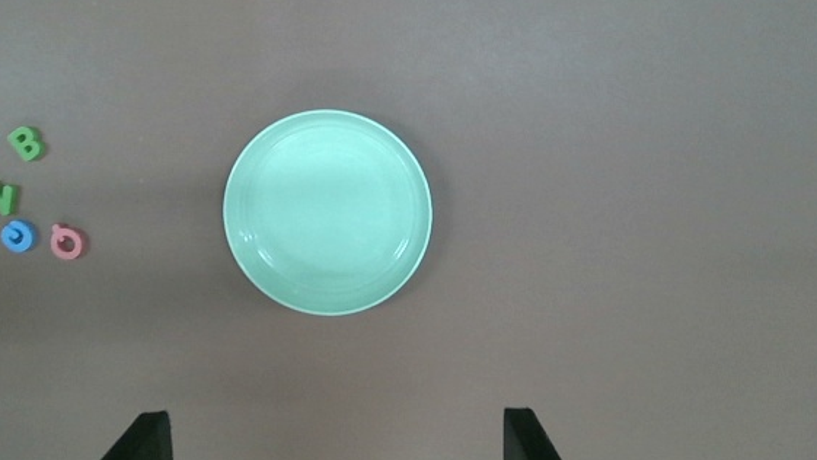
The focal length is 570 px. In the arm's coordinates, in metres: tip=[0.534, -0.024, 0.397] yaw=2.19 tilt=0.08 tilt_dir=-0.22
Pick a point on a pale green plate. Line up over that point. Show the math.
Pale green plate: pixel (328, 208)
Where the gripper would land: (383, 206)
Gap right in the picture ≈ -0.055 m
Gap up in the picture ≈ -0.001 m
Picture right, in the arm's axes = (cos(yaw), sin(yaw)) = (cos(2.19), sin(2.19)) = (-0.580, 0.814)
Picture up, in the arm's axes = (-sin(yaw), cos(yaw)) = (-0.814, -0.580)
Move = gap right · picture right + gap up · picture up = -0.055 · (-0.580, 0.814) + (-0.001) · (-0.814, -0.580) = (0.033, -0.044) m
Goal = tip + move = (0.534, -0.024) + (0.033, -0.044) = (0.567, -0.068) m
Length of the move = √(0.033² + (-0.044)²) = 0.055 m
Already lined up (within 0.02 m)? 0.055 ≥ 0.02, so no
